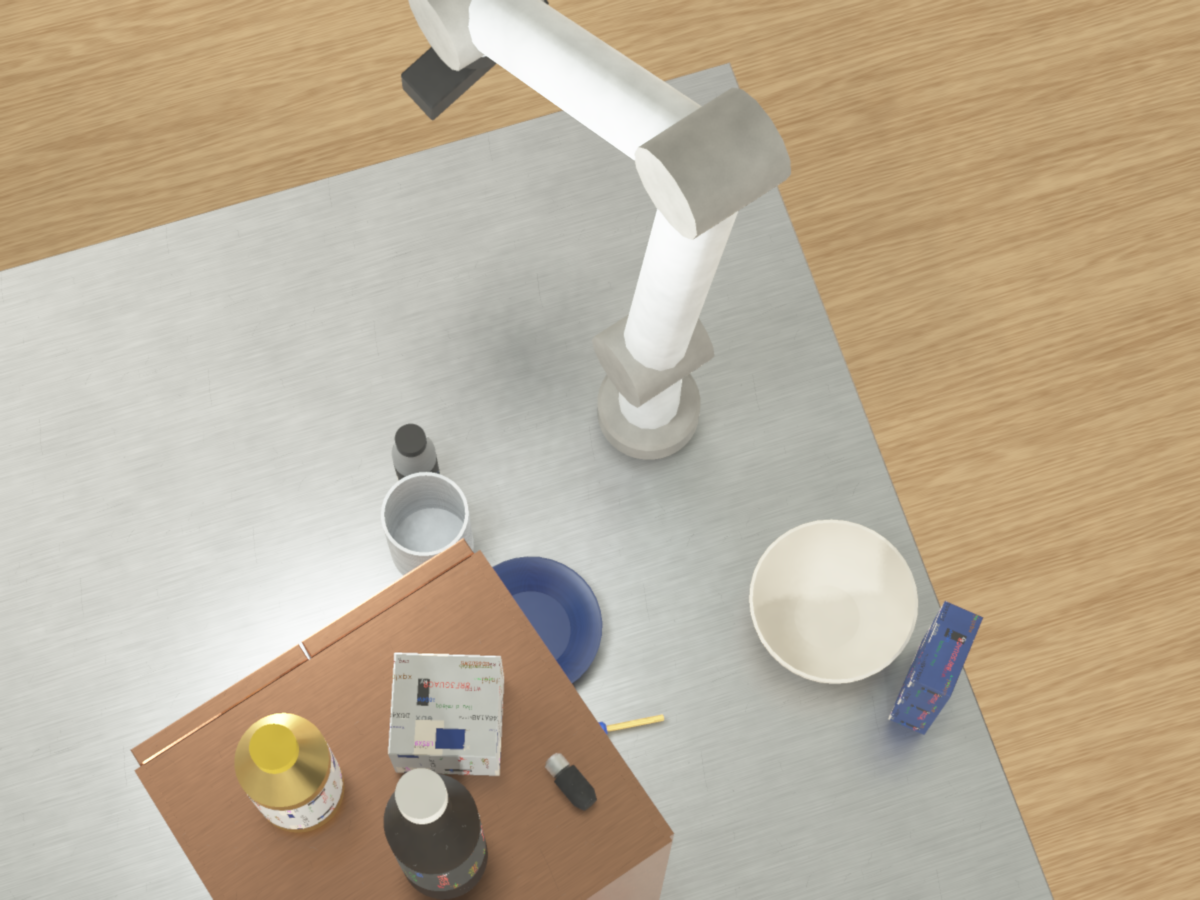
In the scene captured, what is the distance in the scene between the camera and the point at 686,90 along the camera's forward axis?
2.397m

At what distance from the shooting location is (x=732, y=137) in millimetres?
1609

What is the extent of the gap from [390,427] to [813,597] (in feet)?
1.521

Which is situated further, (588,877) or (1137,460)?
(1137,460)

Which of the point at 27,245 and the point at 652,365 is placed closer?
the point at 652,365

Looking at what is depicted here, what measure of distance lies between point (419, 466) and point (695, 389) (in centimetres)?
30.0

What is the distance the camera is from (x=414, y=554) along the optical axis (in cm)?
211.0

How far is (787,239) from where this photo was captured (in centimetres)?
233.9

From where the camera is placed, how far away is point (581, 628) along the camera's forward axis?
7.178ft

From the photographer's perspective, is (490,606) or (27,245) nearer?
(490,606)

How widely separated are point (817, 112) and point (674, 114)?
5.932 feet

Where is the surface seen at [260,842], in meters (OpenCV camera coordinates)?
(-0.234, 0.270, 1.525)

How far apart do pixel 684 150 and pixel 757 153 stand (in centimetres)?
5.4

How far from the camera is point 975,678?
10.228ft

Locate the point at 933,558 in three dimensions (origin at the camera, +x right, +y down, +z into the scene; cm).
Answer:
(47.8, 15.5, 317.5)

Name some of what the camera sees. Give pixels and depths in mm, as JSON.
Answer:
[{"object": "bottle", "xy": [436, 834], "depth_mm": 1351}, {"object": "bowl", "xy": [833, 601], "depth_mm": 2205}]

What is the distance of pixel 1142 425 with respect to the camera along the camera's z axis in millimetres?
3244

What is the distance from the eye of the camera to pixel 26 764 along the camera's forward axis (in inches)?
84.65
